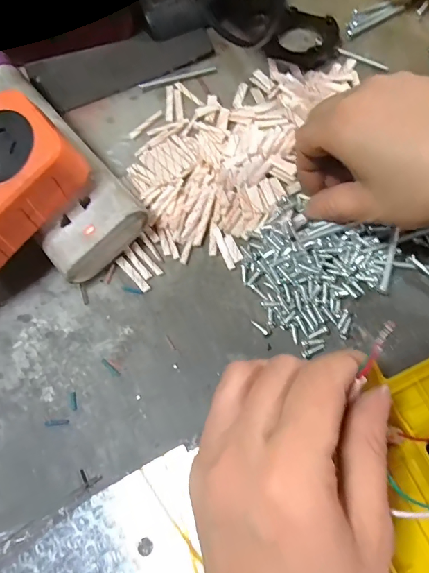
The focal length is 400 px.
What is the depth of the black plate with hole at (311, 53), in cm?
31.9
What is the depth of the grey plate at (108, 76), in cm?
31.9
